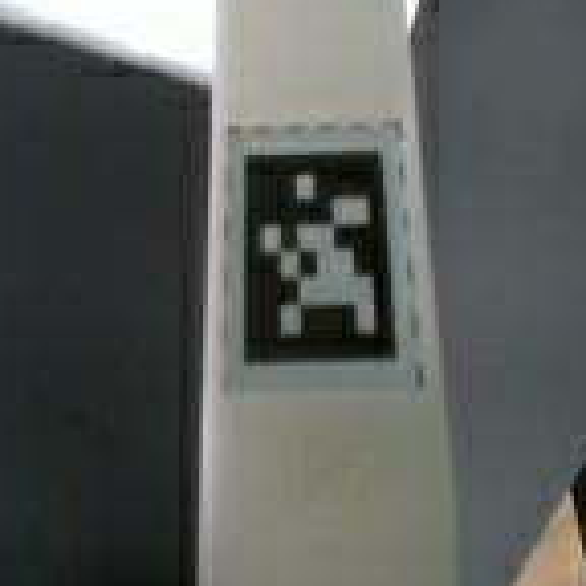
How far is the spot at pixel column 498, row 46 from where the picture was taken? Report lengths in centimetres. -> Roughly 24.0 centimetres from the viewpoint.
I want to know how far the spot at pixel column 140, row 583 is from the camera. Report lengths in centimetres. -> The depth is 39.0 centimetres.
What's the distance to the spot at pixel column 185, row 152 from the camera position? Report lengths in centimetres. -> 25.2 centimetres or so.
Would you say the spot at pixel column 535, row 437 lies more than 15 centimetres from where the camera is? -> Yes.
